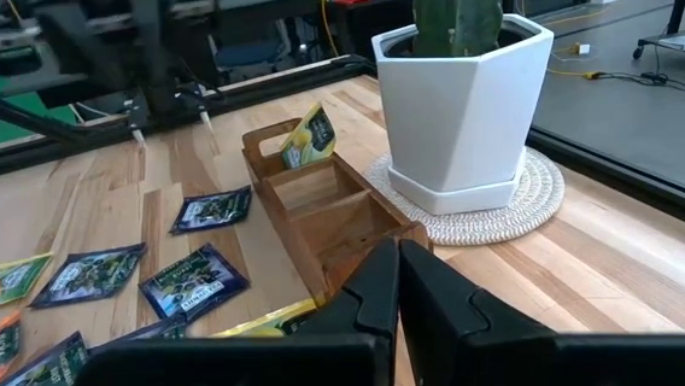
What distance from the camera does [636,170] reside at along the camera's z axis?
12.79 inches

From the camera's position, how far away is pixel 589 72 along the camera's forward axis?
2.957 meters

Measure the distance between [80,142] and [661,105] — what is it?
305.0 cm

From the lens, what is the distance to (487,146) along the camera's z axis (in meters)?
0.293

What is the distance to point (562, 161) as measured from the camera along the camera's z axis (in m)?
0.384

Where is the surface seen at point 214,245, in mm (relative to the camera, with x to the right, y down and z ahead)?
(-118, 48, 369)

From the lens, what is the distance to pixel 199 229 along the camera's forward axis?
0.394 meters

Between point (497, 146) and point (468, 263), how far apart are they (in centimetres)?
9.3

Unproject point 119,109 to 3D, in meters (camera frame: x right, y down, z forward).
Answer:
(-0.448, -0.170, 0.808)

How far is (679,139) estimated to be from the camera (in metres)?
1.997

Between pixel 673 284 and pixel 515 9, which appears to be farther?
pixel 515 9

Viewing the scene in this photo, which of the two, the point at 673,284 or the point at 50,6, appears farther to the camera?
the point at 50,6

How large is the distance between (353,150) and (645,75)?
10.872 ft

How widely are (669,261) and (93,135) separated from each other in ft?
2.474

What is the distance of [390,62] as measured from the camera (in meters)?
0.276

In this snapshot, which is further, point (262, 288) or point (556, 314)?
point (262, 288)

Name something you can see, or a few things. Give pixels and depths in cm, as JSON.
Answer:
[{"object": "tray", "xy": [323, 208], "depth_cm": 30.2}]

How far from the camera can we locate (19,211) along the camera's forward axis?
1.625ft
